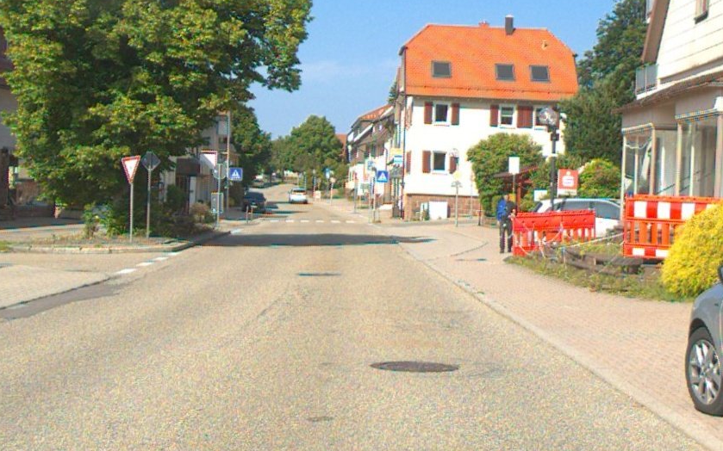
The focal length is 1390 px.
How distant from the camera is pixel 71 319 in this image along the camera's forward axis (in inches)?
682

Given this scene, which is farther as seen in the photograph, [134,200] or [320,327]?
[134,200]

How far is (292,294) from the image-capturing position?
73.5ft

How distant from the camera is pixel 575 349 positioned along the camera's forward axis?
45.5ft

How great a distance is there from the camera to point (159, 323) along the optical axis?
669 inches

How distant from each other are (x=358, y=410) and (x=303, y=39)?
33.6 meters

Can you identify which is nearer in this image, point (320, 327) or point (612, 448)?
point (612, 448)

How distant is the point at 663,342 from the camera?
14812 mm

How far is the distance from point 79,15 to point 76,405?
95.5 feet

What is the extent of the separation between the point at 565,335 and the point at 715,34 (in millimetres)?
14395

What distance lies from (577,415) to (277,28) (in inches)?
1296

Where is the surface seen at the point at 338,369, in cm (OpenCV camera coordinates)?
(-21, 123, 1249)

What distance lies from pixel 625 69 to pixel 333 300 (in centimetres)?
4163

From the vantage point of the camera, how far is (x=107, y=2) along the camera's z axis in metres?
40.0

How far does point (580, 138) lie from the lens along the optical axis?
59840mm

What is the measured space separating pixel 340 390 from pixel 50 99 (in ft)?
101

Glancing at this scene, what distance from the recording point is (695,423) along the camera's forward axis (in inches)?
374

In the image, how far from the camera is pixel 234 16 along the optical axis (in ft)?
144

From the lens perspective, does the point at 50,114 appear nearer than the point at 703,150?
No

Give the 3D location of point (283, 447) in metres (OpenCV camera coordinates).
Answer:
(-0.48, 1.31, 8.64)

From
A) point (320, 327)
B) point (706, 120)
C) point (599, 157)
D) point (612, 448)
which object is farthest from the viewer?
point (599, 157)

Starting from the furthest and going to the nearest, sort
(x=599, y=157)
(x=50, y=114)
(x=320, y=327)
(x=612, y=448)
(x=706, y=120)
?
(x=599, y=157), (x=50, y=114), (x=706, y=120), (x=320, y=327), (x=612, y=448)

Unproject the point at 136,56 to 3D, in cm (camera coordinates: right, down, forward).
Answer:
(-712, -512, 4396)
